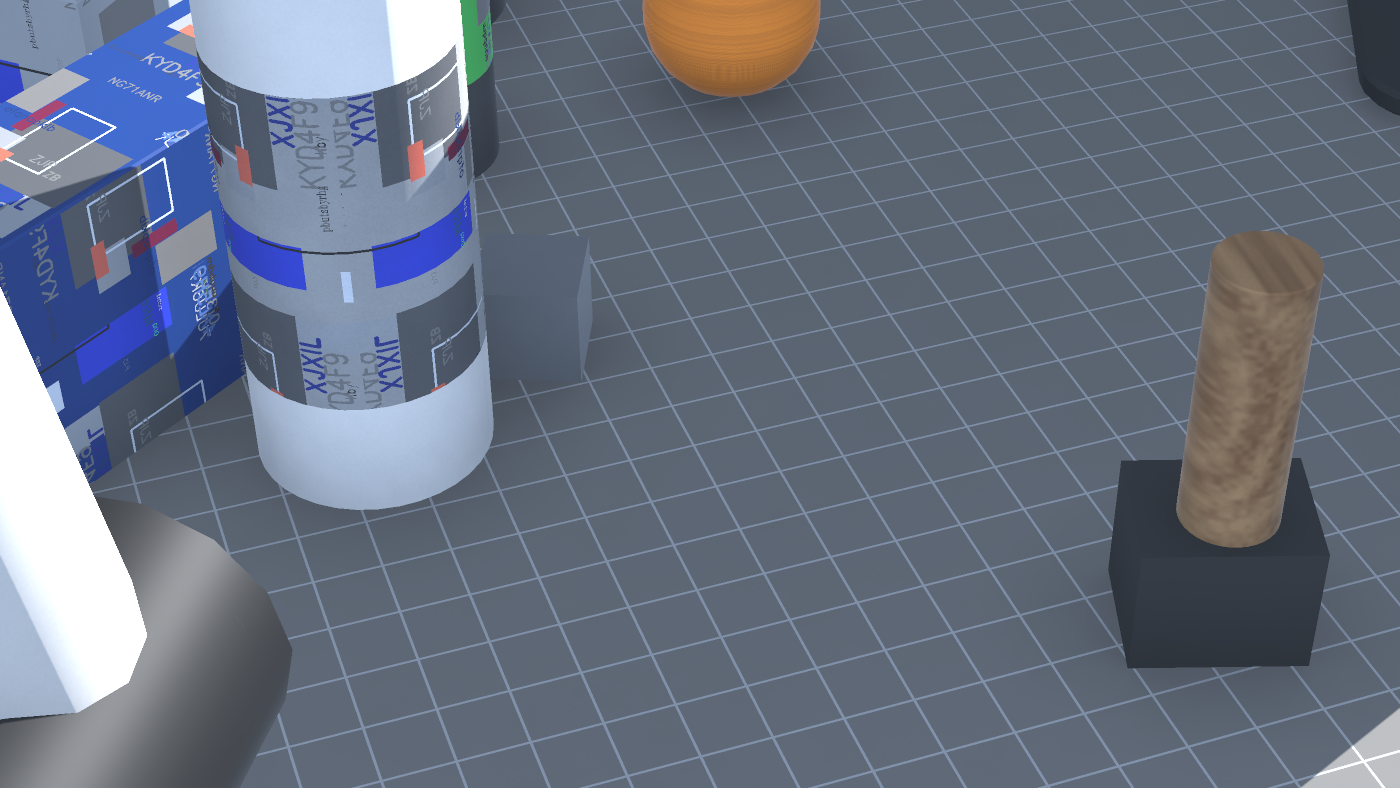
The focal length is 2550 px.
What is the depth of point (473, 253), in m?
0.770
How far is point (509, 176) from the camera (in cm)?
94.1
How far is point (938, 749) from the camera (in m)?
0.712
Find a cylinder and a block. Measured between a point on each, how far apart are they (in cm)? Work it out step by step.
Cylinder: at (1248, 386), depth: about 67.6 cm
Block: at (1211, 584), depth: about 71.6 cm
Offset across the image: about 5.6 cm
Depth offset = 71.6 - 67.6 = 4.0 cm
Straight-line distance = sqrt(offset across the image^2 + depth offset^2) = sqrt(5.6^2 + 4.0^2) = 6.9 cm
